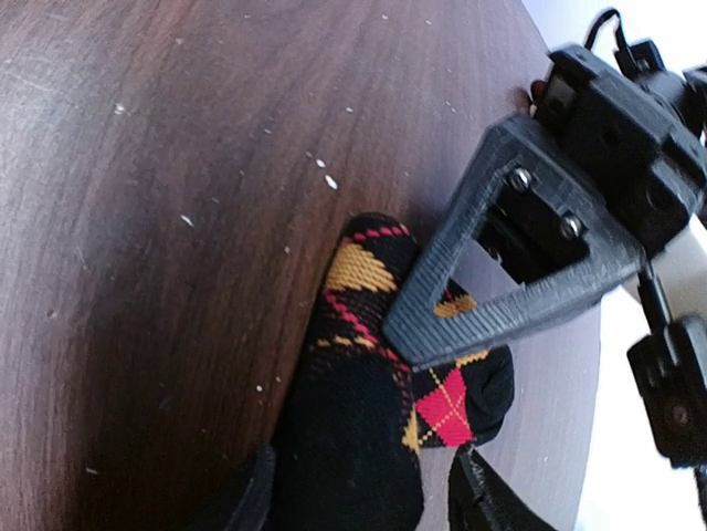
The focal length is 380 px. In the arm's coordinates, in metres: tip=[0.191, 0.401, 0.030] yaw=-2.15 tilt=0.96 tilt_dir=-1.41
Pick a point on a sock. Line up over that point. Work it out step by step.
Sock: at (359, 431)
Going straight down, the gripper lands at: (365, 464)
Error right in the picture ≈ -0.012 m
Error up in the picture ≈ 0.014 m
Picture right, in the arm's axes = (cos(yaw), sin(yaw)) = (cos(-2.15), sin(-2.15)) = (-0.547, -0.837)
Picture up, in the arm's axes = (-sin(yaw), cos(yaw)) = (0.837, -0.547)
Move = error right × picture right + error up × picture up = -0.012 × (-0.547, -0.837) + 0.014 × (0.837, -0.547) = (0.018, 0.002) m
New position = tip + move = (0.191, 0.401) + (0.018, 0.002) = (0.209, 0.403) m
Length of the move = √(0.018² + 0.002²) = 0.018 m
Lined up to begin with (within 0.02 m)? 0.018 < 0.02, so yes
